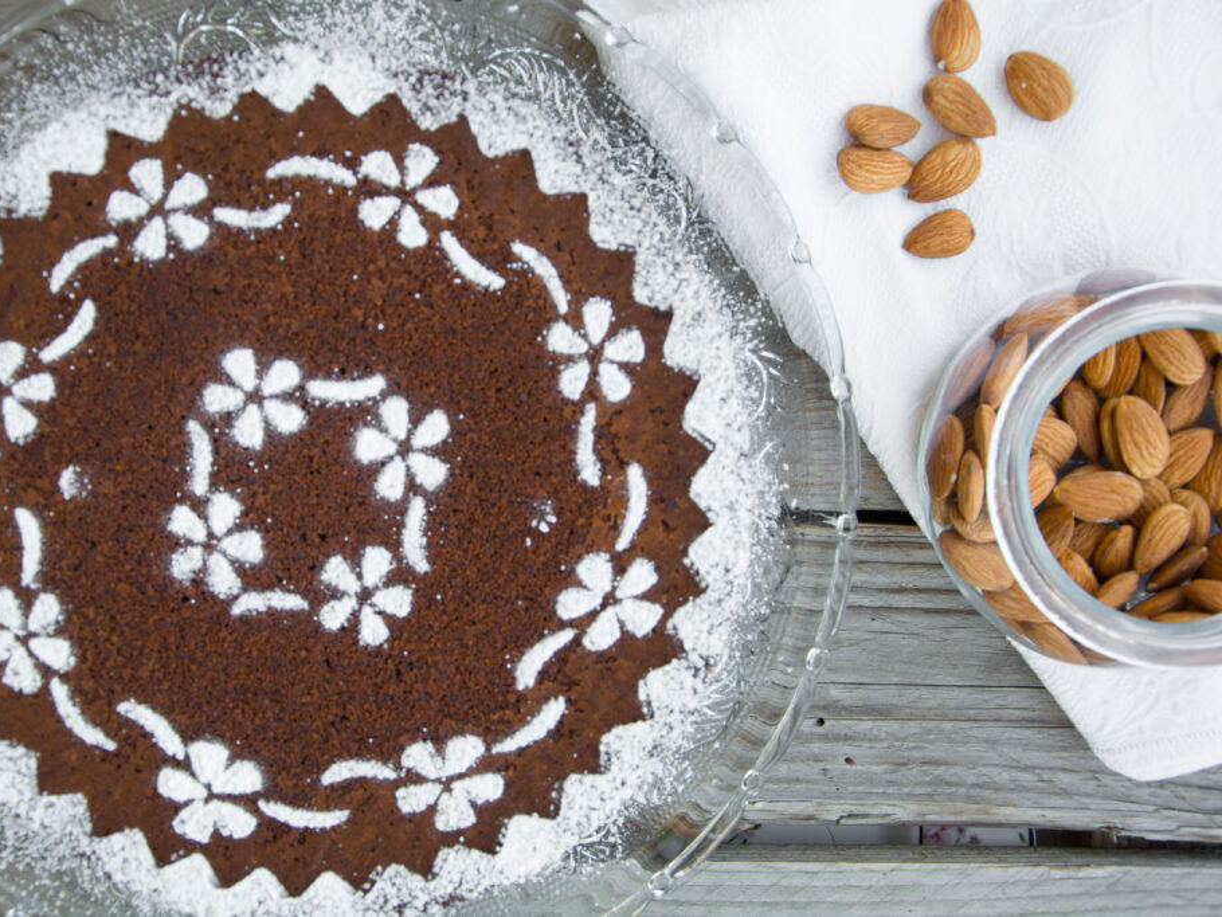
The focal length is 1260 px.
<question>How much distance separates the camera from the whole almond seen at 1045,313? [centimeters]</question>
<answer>About 32.9 cm.</answer>
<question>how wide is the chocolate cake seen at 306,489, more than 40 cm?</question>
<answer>No.</answer>
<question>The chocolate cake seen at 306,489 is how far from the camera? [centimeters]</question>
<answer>About 33.8 cm.</answer>
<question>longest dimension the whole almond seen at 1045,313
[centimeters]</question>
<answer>About 2.6 cm.</answer>
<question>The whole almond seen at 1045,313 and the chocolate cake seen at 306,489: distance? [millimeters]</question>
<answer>About 199 mm.</answer>
